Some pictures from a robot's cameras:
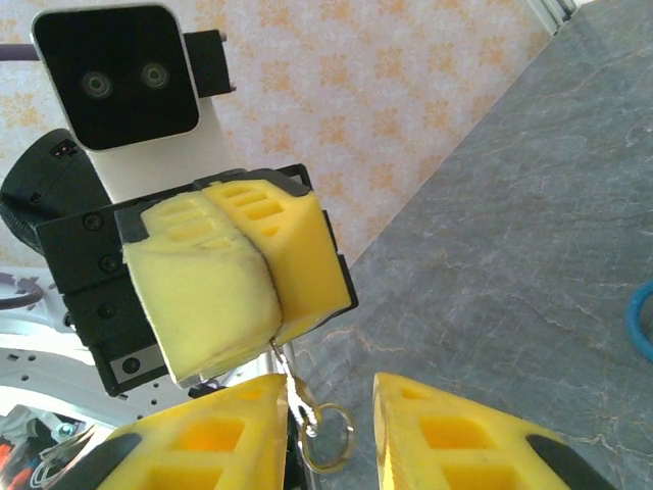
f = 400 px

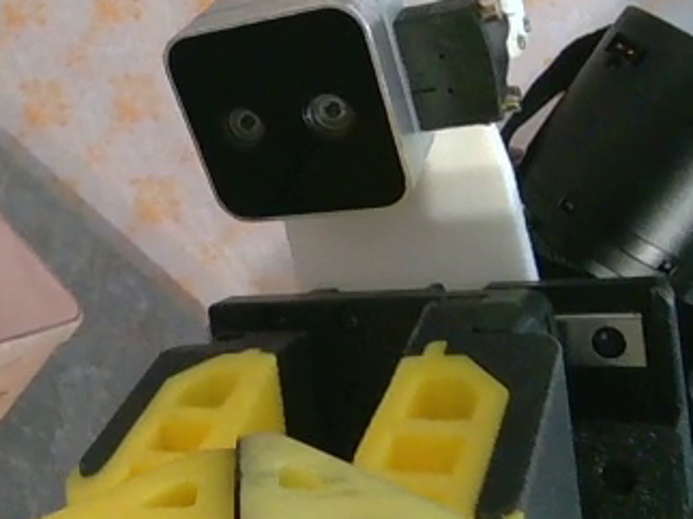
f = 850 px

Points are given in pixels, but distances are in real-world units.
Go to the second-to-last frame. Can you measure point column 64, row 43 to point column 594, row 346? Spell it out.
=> thirty-six centimetres
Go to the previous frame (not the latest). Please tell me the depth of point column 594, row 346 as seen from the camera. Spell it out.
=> thirty centimetres
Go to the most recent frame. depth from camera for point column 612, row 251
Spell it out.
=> twenty-two centimetres
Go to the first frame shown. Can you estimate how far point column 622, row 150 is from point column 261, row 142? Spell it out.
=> forty-nine centimetres
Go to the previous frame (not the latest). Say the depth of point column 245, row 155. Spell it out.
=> sixty-five centimetres
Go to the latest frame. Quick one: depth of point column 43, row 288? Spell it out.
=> forty-three centimetres
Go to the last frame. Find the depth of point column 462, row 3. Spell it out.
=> fifteen centimetres
